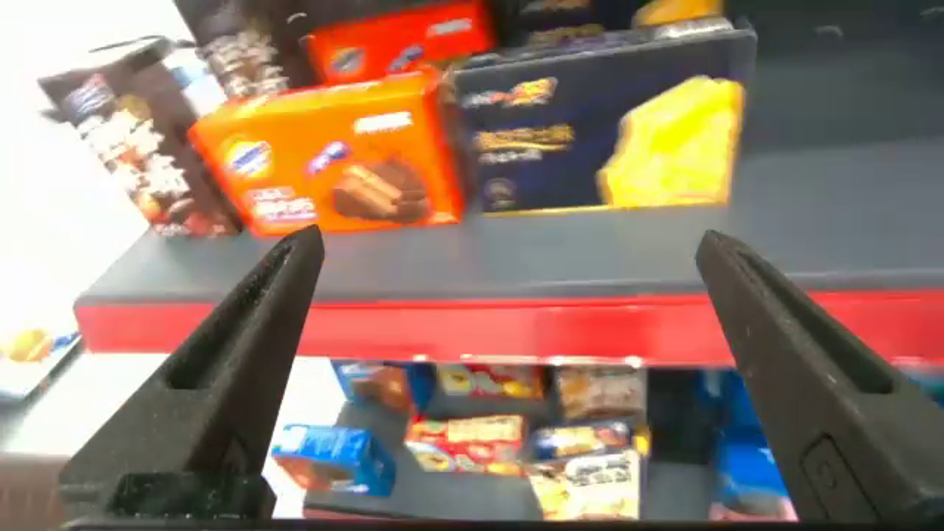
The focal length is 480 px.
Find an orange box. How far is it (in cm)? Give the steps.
Location: (332, 157)
Edge pixels: (314, 89), (336, 230)
Span in the image = √((336 − 314)² + (230 − 89)²) = 143 px
True span ≈ 10.0 cm
Depth = focal length × true span / span in the image = 480 × 10.0 / 143 = 33.6 cm
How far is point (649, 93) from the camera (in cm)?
26.0
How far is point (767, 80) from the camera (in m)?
0.408
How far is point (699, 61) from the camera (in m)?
0.245
